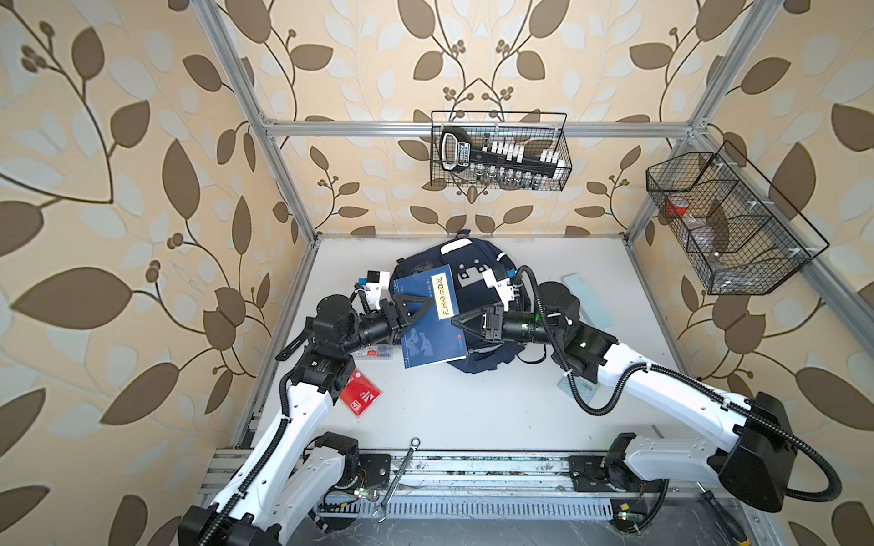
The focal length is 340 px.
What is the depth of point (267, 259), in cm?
99.9
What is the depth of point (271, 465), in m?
0.44
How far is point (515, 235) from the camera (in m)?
1.25
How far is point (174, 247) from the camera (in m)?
0.67
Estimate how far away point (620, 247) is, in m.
1.21
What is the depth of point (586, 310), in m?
1.01
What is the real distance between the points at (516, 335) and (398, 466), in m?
0.44
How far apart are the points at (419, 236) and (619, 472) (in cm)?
90.2
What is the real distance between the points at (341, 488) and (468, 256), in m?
0.70
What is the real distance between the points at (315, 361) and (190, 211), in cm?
46.1
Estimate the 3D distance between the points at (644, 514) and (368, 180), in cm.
112.2
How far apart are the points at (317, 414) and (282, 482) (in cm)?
9.0
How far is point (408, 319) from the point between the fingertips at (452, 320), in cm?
9.0
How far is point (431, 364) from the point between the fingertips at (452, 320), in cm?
9.4
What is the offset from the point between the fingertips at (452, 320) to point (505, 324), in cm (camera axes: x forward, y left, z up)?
-5.1, -9.6, 0.1
